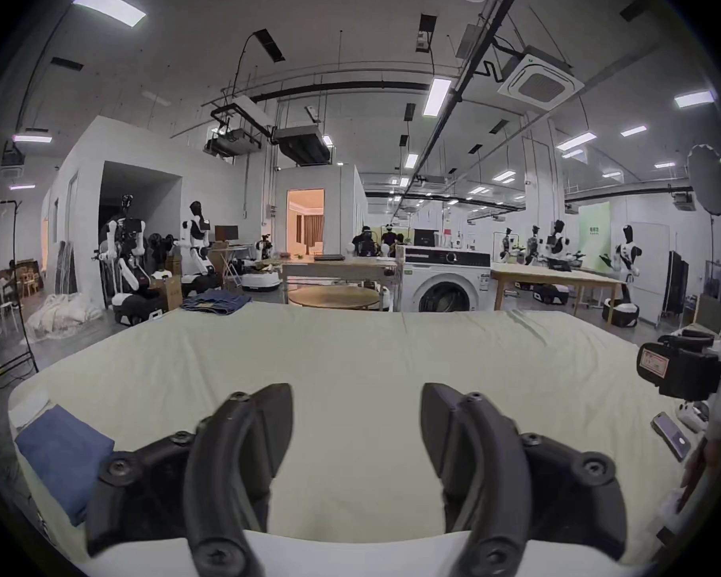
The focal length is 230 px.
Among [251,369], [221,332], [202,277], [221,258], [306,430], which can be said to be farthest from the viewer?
[221,258]

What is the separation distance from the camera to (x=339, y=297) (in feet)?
5.804

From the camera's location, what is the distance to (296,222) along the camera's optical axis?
674.8cm

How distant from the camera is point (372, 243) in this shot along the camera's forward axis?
275.6cm

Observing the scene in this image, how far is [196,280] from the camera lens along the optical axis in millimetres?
2859

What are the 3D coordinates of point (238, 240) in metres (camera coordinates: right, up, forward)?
(-3.288, 1.295, 5.443)

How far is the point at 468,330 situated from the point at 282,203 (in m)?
6.524

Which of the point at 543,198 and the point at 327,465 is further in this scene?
the point at 543,198

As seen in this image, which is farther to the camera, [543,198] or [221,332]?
[543,198]

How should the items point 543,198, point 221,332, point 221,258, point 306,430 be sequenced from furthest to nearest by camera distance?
point 543,198, point 221,258, point 221,332, point 306,430

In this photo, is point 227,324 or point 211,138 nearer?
point 227,324

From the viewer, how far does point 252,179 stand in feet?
17.247

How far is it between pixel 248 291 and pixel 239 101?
342.5cm

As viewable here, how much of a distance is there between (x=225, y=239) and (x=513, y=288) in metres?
6.840

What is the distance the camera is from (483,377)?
17.92 inches

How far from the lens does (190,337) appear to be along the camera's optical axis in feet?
1.814

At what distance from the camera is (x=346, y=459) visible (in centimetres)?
25.7

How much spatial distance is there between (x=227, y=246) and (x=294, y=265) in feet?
12.873

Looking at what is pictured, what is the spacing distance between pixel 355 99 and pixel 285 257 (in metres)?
6.298

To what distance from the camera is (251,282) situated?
3545 mm

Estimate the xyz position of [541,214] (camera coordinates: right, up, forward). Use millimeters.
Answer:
(5107, 2058, 4830)

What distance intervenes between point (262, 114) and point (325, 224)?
134.47 inches

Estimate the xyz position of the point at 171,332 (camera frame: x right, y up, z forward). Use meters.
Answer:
(-0.615, -0.148, 0.558)
